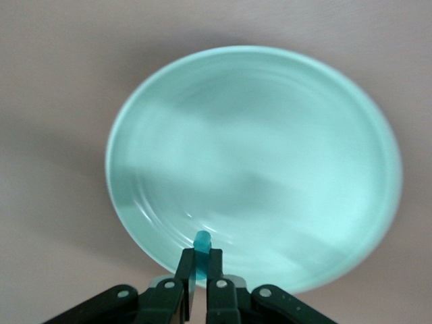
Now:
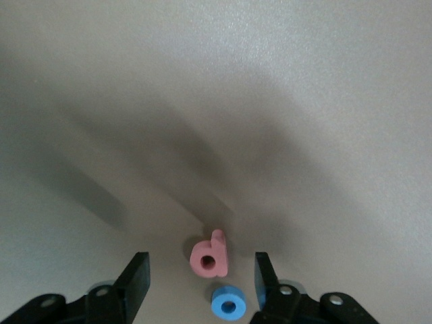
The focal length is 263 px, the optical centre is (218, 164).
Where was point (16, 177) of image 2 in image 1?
[405, 303]
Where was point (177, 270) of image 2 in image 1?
out of view
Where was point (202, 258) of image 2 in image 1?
out of view
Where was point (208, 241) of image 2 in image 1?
out of view
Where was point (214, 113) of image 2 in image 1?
out of view
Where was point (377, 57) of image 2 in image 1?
out of view
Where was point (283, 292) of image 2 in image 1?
on the gripper
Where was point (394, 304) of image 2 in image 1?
out of view
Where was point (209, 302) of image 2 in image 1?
out of view
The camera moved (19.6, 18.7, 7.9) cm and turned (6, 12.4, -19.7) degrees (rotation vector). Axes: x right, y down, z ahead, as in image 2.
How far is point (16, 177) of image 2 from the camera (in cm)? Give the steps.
Same point in image 1: (405, 303)
Lens distortion: small
With the camera's turn undone = (405, 303) rotated by (-6, -12.4, 19.7) degrees = (283, 369)
Disparity in x = 283 − 16 = 267 px
Pixels from centre = 283 − 218 = 65 px
Depth = (focal length × move right − pixels from centre × move ahead) / disparity = (263 × 19.6 − 65 × 7.9) / 267 = (5154.8 − 513.5) / 267 = 4641.3 / 267 = 17.4 cm
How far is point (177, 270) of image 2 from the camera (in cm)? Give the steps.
Same point in image 1: out of view, so can't triangulate
Depth by eye ≈ 18.7 cm
